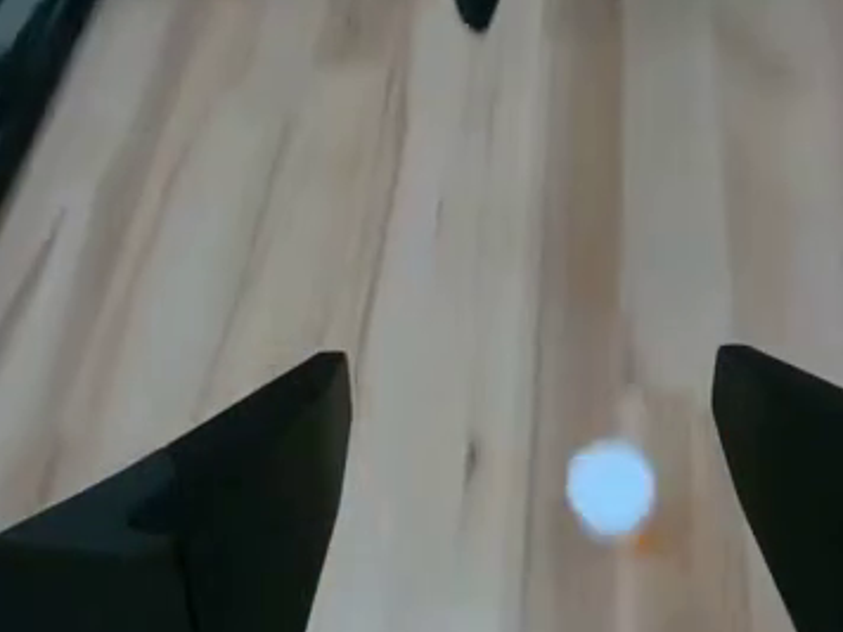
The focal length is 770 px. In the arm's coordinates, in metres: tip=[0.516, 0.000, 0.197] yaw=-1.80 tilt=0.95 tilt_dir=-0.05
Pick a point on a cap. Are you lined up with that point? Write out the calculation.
Cap: at (614, 486)
Where the gripper would land if lowered vertically: (621, 600)
Error right in the picture ≈ 0.005 m
Error up in the picture ≈ 0.023 m
Picture right, in the arm's axes = (cos(yaw), sin(yaw)) = (cos(-1.80), sin(-1.80)) = (-0.227, -0.974)
Picture up, in the arm's axes = (-sin(yaw), cos(yaw)) = (0.974, -0.227)
Move = error right × picture right + error up × picture up = 0.005 × (-0.227, -0.974) + 0.023 × (0.974, -0.227) = (0.021, -0.010) m
Target = tip + move = (0.516, 0.000) + (0.021, -0.010) = (0.537, -0.010) m
Distance to move = √(0.021² + (-0.010)²) = 0.023 m
Lined up (within 0.02 m)? 0.023 ≥ 0.02, so no
